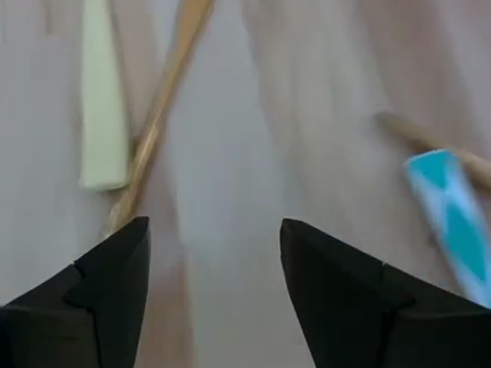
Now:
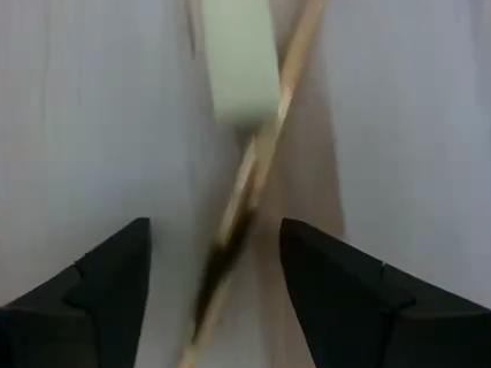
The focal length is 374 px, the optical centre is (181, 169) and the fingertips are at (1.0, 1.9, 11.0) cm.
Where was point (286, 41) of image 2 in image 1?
[139, 139]
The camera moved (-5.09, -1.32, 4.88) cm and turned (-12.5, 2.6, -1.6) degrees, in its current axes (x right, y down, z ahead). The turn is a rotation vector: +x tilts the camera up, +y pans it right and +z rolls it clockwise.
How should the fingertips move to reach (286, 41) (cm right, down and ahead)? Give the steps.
Same point in image 1: (139, 139)
Lens distortion: small
With the camera's turn undone = (139, 139) rotated by (12.5, -2.6, 1.6) degrees = (122, 52)
Disparity in x = 122 − 286 = -164 px
Pixels from centre = 122 − 181 = -59 px
Depth = (focal length × move right − pixels from centre × move ahead) / disparity = (374 × (-5.09) − (-59) × 4.88) / (-164) = (-1903.66 − (-287.92)) / (-164) = -1615.74 / (-164) = 9.9 cm
Right of the camera = (x − centre x) × depth / focal length = (286 − 181) × 9.9 / 374 = 2.8 cm
Down from the camera = (y − centre y) × depth / focal length = (41 − 169) × 9.9 / 374 = -3.4 cm
Offset = (right, down, depth) − fingertips = (2.8, -3.4, 9.9) − (1.0, 1.9, 11.0) = (1.8, -5.3, -1.1) cm
Between the fingers? no
